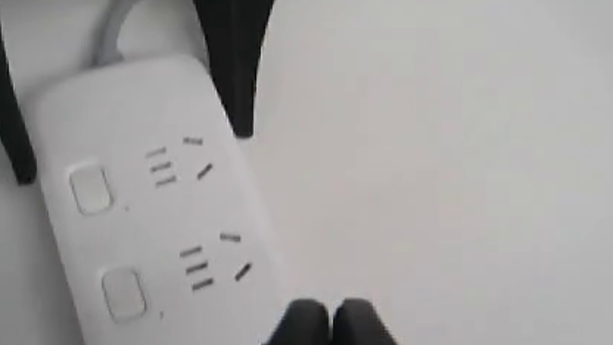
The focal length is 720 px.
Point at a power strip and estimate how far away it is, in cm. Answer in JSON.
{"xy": [181, 291], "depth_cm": 24.3}
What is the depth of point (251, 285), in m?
0.25
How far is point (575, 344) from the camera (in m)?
0.27
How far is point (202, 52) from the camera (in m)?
0.31
